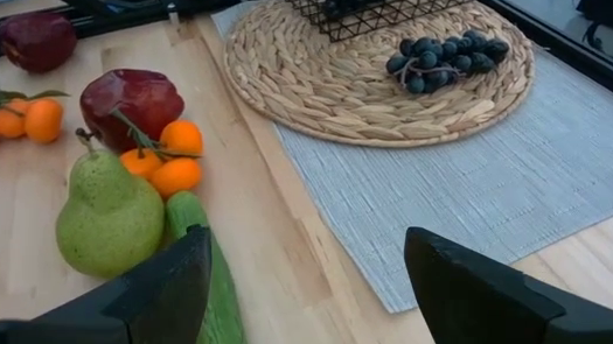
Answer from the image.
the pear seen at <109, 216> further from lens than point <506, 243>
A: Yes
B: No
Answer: B
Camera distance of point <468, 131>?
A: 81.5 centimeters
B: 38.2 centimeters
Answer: B
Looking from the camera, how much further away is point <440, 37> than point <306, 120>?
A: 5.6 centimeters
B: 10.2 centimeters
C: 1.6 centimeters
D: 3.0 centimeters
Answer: B
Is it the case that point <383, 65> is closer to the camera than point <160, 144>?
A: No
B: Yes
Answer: A
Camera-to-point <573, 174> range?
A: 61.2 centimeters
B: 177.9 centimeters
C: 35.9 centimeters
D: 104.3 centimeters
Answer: C
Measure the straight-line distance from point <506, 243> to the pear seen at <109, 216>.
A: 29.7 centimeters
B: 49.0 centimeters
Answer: A
